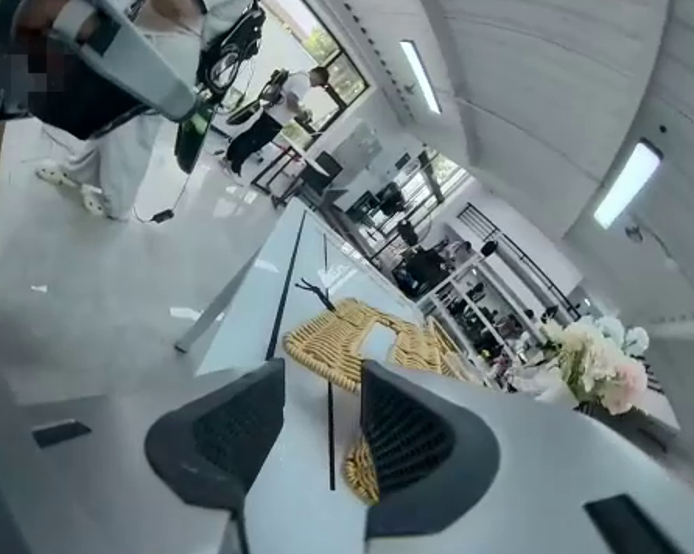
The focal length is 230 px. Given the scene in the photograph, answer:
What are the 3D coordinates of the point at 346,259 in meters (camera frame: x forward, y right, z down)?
(0.633, -0.002, -0.048)

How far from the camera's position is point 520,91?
1.685m

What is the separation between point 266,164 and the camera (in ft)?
11.570

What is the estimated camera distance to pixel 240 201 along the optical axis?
228.2cm

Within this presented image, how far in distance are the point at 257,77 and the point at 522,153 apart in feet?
13.695

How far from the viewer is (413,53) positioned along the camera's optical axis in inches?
76.65

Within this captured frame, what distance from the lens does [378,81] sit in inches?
135.69

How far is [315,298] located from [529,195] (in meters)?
4.236

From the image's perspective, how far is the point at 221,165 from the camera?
8.079ft

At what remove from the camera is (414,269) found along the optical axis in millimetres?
3886

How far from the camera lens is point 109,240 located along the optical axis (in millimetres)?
856

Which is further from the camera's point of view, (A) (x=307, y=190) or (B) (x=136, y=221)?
(A) (x=307, y=190)

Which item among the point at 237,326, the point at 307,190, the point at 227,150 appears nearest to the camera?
the point at 237,326

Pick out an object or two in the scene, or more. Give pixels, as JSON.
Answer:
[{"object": "box", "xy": [355, 335]}]

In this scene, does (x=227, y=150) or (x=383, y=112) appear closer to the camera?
(x=227, y=150)

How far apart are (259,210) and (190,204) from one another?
0.942 m

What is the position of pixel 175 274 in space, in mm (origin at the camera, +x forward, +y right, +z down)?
(1130, -966, 11)

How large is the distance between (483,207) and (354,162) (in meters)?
3.366
